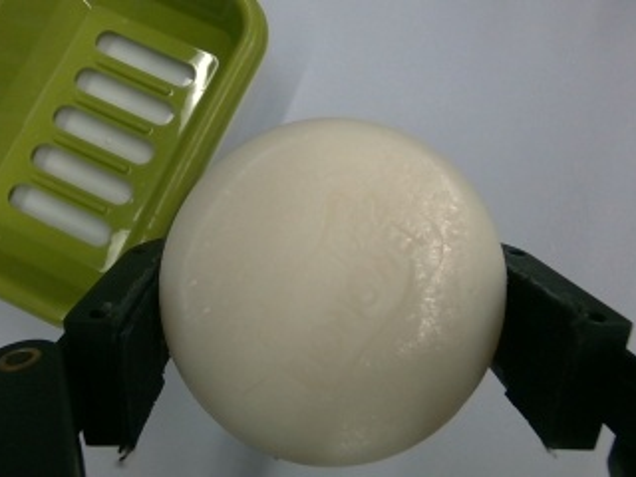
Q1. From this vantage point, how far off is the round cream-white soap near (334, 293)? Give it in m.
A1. 0.072

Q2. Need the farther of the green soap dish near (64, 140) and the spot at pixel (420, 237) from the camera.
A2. green soap dish near (64, 140)

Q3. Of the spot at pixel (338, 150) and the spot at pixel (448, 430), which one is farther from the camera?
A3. spot at pixel (448, 430)

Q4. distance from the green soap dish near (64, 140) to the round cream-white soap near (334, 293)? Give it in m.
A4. 0.142

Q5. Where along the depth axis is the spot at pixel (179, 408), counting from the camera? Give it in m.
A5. 0.159

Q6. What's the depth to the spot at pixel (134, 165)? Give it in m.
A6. 0.160

